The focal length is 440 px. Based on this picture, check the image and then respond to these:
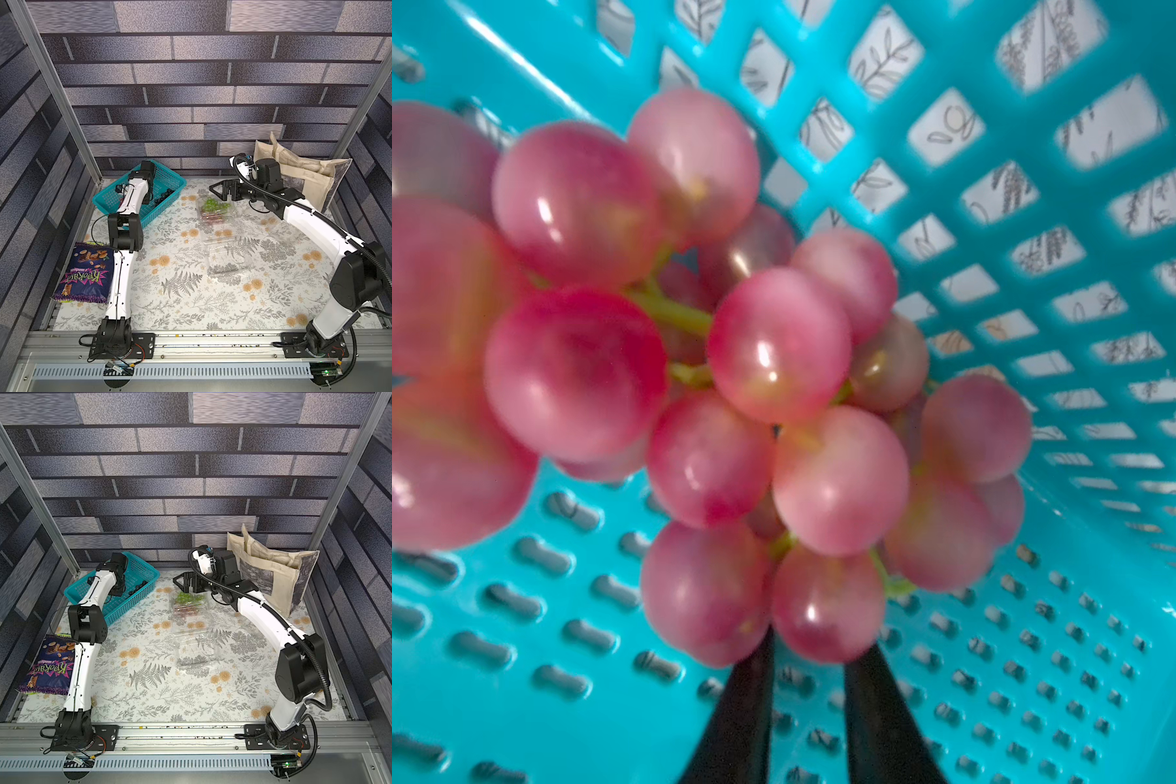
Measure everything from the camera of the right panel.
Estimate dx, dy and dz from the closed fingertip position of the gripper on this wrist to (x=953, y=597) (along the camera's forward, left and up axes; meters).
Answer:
(0.019, -0.040, -0.001)

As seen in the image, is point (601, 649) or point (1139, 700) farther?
point (1139, 700)

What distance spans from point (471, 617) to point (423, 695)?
14 mm

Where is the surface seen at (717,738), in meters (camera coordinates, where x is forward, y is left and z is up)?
(0.064, 0.009, -0.046)

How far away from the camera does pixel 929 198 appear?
0.065 metres

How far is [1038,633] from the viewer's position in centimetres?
12.2

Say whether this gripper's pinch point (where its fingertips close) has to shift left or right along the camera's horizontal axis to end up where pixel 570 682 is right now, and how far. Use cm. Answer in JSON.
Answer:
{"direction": "left", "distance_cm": 4.6}

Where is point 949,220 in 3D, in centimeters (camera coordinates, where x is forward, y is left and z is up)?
(6.6, -2.5, 2.5)

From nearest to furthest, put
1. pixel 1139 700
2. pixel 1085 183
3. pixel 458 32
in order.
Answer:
pixel 1085 183
pixel 458 32
pixel 1139 700

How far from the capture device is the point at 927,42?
0.051 m

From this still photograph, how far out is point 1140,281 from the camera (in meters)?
0.059

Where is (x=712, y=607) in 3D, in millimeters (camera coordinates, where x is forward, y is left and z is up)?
(64, 10, -29)

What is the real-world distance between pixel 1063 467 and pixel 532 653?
122 millimetres

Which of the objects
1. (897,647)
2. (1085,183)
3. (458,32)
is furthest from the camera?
(897,647)

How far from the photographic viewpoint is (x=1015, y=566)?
0.118 m

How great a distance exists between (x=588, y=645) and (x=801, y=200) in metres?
0.090

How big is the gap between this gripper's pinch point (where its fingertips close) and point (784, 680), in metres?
0.013

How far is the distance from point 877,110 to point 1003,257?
28mm

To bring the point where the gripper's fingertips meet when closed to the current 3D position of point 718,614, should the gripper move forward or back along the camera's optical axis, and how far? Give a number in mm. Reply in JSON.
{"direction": "back", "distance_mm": 31}

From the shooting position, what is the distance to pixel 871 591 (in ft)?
0.227

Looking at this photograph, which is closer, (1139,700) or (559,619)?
(559,619)

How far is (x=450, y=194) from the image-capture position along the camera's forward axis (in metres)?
0.059

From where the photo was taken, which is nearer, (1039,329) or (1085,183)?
(1085,183)

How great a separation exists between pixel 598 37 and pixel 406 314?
0.186ft

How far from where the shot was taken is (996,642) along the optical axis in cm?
11.8

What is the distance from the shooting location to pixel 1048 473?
0.112m
